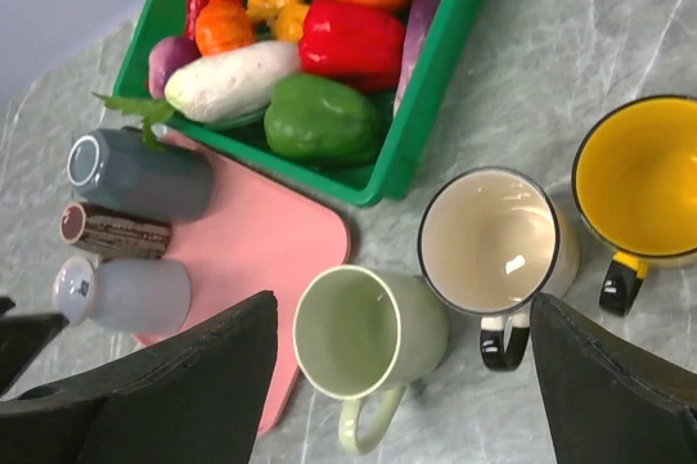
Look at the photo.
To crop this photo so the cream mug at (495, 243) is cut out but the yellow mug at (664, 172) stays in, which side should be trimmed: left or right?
left

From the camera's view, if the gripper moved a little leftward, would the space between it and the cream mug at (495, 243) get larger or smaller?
larger

